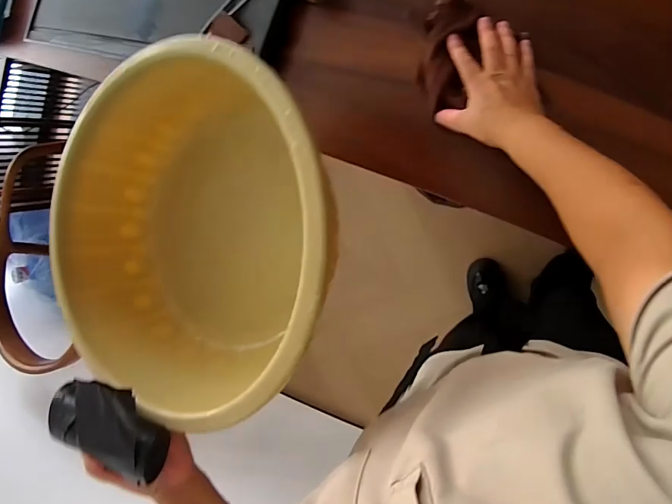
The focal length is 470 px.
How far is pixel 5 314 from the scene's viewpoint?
4.095 ft

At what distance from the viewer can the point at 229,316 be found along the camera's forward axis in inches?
21.30

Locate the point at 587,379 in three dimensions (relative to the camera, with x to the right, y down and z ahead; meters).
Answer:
(0.149, 0.079, 0.245)

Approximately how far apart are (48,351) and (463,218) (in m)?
1.35

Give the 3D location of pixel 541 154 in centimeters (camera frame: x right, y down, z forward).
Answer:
(19.7, -9.6, 41.3)

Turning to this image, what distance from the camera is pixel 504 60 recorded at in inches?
19.47

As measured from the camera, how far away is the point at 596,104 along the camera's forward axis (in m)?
0.47

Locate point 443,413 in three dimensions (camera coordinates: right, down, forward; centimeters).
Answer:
(7.0, 11.0, 29.8)

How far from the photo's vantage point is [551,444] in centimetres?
20.8

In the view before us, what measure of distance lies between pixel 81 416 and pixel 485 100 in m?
0.51

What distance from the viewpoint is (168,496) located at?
39.6 cm

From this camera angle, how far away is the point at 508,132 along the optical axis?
45.7 centimetres

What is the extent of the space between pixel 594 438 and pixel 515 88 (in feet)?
1.35

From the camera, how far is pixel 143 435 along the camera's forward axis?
34.8 cm

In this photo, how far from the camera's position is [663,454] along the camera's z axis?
5.91 inches
